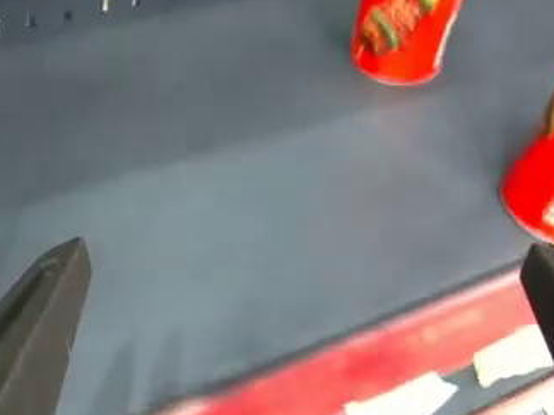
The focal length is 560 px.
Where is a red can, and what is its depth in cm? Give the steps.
Position in the image: (411, 0)
Opposite edges: (360, 13), (449, 30)
Apparent span = √((449 - 360)² + (30 - 13)²) = 91 px
Actual span ≈ 5.8 cm
Distance = focal length · actual span / apparent span = 560 · 5.8 / 91 = 35.7 cm
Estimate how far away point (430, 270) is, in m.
0.287
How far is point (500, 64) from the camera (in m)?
0.393
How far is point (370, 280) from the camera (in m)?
0.283
